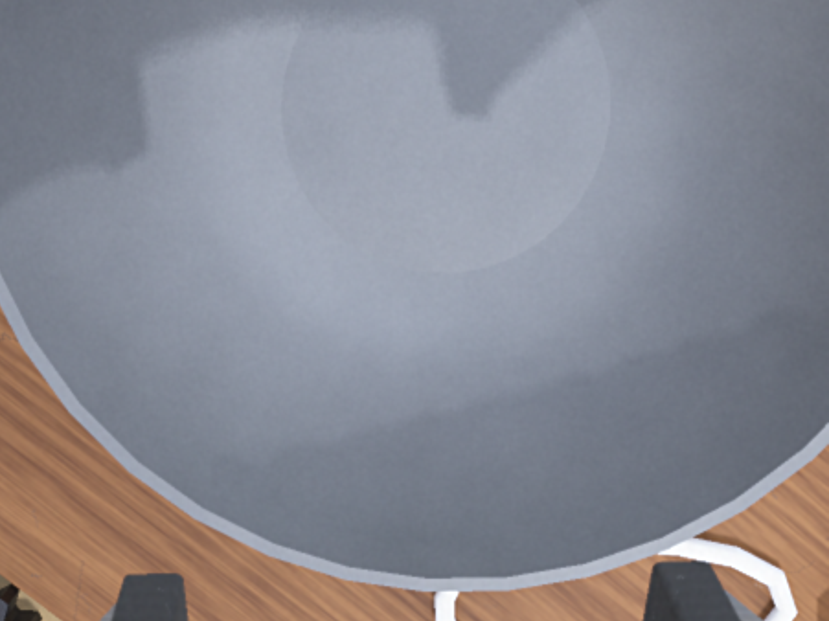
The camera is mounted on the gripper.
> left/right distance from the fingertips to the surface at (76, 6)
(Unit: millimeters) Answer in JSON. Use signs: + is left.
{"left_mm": 64}
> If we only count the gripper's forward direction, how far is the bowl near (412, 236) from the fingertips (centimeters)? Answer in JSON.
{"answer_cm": 11.8}
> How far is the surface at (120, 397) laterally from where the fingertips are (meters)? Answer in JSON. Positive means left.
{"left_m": 0.056}
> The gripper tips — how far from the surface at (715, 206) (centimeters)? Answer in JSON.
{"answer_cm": 13.0}
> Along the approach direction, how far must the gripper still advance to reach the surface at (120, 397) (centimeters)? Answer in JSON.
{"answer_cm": 7.0}
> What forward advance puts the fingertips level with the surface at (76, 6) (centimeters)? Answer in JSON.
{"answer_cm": 10.5}
